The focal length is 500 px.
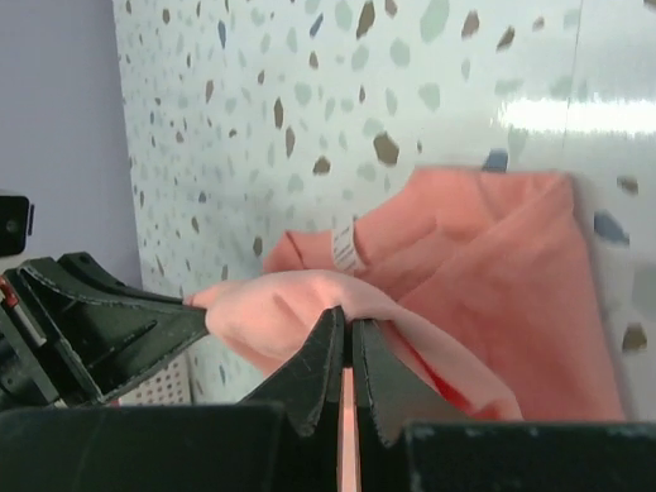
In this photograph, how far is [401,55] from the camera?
252 mm

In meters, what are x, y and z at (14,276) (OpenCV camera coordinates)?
(-0.190, 0.019, 0.309)

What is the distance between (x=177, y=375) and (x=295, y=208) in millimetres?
326

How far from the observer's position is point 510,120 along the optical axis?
0.683 ft

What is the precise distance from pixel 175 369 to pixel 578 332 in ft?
1.615

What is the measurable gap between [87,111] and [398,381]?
0.675 m

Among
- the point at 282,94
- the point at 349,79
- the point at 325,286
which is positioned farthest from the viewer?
the point at 282,94

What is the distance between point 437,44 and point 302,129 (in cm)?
12.3

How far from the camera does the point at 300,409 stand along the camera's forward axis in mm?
74

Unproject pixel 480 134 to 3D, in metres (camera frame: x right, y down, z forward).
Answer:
(0.069, -0.050, 0.221)

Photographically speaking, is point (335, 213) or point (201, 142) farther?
point (201, 142)

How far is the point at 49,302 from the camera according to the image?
0.312m

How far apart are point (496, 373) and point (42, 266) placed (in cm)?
27.5

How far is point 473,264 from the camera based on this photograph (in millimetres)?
212

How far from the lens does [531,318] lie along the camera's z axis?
0.649ft

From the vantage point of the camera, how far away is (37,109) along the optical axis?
0.618 m

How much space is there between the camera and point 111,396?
306mm

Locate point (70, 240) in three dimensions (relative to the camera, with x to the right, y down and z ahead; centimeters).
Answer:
(-34.2, -0.6, 67.5)

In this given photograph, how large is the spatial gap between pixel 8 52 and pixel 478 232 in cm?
60.8

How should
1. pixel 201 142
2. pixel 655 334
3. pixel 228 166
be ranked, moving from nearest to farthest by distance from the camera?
pixel 655 334 → pixel 228 166 → pixel 201 142

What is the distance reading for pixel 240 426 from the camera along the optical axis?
3.3cm

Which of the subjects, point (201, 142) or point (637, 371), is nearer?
point (637, 371)
